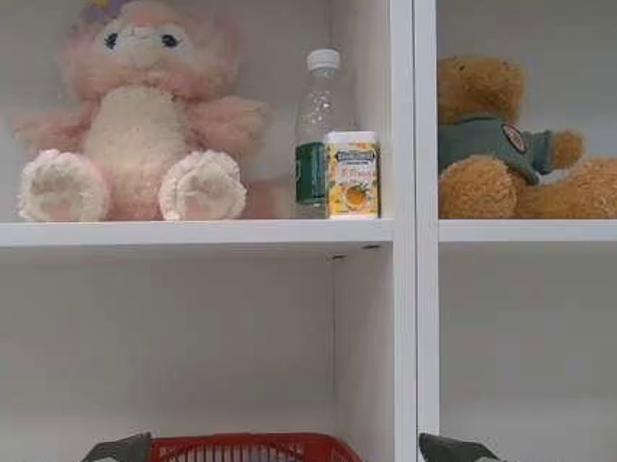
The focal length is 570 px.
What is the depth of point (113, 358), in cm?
67.9
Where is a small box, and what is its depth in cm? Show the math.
Pixel: (350, 150)
Opposite edges: (327, 174), (377, 174)
Apparent size = 377 - 327 = 50 px
True size ≈ 4.3 cm
Distance = focal length · true size / apparent size = 570 · 4.3 / 50 = 49.0 cm
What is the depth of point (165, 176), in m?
0.480
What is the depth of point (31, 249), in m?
0.464
